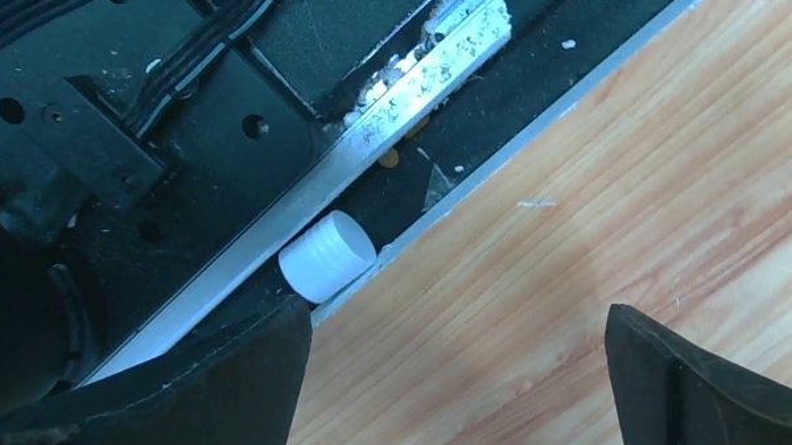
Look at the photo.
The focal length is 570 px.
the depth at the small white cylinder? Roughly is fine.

16 centimetres

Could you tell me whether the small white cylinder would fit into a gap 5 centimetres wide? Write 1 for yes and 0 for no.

1

